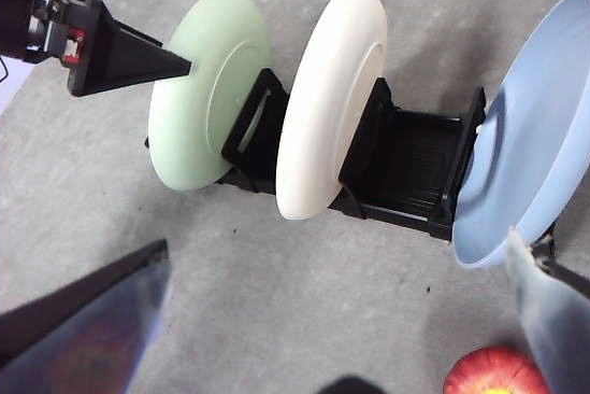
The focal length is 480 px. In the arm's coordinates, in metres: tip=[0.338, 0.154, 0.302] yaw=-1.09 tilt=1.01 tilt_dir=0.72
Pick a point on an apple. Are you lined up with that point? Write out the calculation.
Apple: at (493, 382)
Spot straight below the gripper: (463, 388)
Gap right in the picture: about 0.019 m
Gap up in the picture: about 0.002 m
Picture right, in the arm's axes = (cos(yaw), sin(yaw)) = (cos(-1.09), sin(-1.09)) = (0.462, -0.887)
Picture up, in the arm's axes = (-sin(yaw), cos(yaw)) = (0.887, 0.462)
Move = gap right * picture right + gap up * picture up = 0.019 * (0.462, -0.887) + 0.002 * (0.887, 0.462) = (0.011, -0.016) m
Goal = tip + move = (0.338, 0.154) + (0.011, -0.016) = (0.349, 0.138) m
Length of the move = sqrt(0.011^2 + (-0.016)^2) = 0.019 m
Lined up (within 0.02 m)? 0.019 < 0.02, so yes
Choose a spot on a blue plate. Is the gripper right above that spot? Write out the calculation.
Blue plate: at (542, 129)
Spot straight below the gripper: (463, 388)
Gap right in the picture: about 0.082 m
Gap up in the picture: about 0.165 m
Picture right, in the arm's axes = (cos(yaw), sin(yaw)) = (cos(-1.09), sin(-1.09)) = (0.462, -0.887)
Picture up, in the arm's axes = (-sin(yaw), cos(yaw)) = (0.887, 0.462)
Move = gap right * picture right + gap up * picture up = 0.082 * (0.462, -0.887) + 0.165 * (0.887, 0.462) = (0.184, 0.003) m
Goal = tip + move = (0.338, 0.154) + (0.184, 0.003) = (0.522, 0.157) m
Length of the move = sqrt(0.184^2 + 0.003^2) = 0.184 m
Lined up (within 0.02 m)? 0.184 >= 0.02, so no
